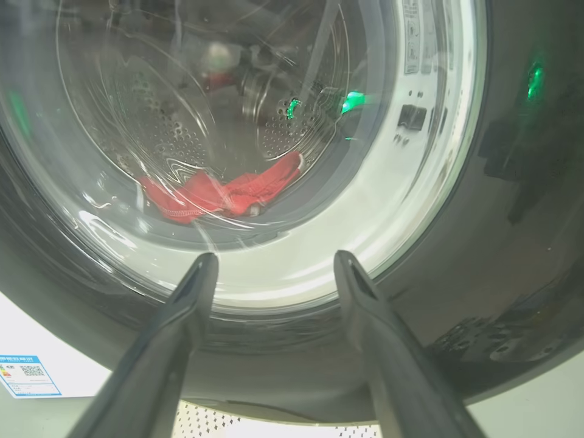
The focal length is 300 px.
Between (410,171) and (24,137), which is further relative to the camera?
(410,171)

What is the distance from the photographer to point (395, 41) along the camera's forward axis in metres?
0.27

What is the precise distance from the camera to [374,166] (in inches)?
12.78

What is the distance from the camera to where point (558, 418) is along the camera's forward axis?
1.782 ft

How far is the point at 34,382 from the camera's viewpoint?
0.39 metres

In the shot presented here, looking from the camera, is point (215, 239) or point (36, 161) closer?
point (36, 161)

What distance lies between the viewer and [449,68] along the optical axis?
0.911ft

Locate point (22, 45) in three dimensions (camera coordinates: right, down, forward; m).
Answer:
(-0.210, -0.136, 0.214)

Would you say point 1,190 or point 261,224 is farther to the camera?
point 261,224

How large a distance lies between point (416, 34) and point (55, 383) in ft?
2.06

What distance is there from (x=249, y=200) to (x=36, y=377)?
40.5cm

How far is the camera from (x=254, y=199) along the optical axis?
35.6 cm

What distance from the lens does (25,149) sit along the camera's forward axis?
24.0 cm

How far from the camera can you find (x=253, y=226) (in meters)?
0.35

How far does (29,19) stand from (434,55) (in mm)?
333

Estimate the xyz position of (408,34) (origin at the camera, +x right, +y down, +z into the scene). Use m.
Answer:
(0.101, -0.160, 0.265)

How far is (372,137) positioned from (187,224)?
0.720 ft
